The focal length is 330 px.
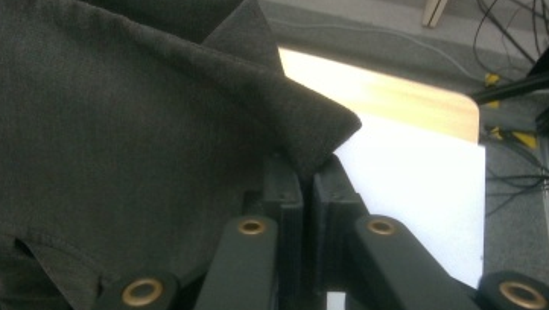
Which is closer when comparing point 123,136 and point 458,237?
point 123,136

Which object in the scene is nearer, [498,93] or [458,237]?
[458,237]

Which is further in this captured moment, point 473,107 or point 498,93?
point 498,93

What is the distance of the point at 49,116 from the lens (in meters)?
0.15

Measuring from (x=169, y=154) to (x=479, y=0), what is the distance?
2.08 m

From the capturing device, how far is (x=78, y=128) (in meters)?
0.15

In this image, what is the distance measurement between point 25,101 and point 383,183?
0.30 m

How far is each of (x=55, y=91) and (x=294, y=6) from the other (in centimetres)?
169.0

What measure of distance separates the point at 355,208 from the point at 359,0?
6.142 feet

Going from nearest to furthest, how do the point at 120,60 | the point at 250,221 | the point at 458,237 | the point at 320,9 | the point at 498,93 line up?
1. the point at 250,221
2. the point at 120,60
3. the point at 458,237
4. the point at 498,93
5. the point at 320,9

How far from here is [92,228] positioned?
161mm

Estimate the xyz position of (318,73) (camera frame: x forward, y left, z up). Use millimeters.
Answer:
(456, -60, 112)

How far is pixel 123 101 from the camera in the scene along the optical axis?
0.466 ft

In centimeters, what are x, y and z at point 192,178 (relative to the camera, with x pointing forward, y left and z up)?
(14.0, 3.5, -1.0)

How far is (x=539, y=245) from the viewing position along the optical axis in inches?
40.14

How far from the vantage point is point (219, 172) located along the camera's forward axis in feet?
0.44

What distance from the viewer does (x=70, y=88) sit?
0.15 m

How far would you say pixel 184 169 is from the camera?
141mm

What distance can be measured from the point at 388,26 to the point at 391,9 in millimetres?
145

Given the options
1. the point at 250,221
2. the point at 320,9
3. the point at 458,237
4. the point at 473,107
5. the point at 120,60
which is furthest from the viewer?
the point at 320,9

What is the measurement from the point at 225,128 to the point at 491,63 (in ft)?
5.60

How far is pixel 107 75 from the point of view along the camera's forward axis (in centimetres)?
14.3

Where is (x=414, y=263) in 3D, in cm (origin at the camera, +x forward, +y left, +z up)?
(5.9, -2.5, -1.9)
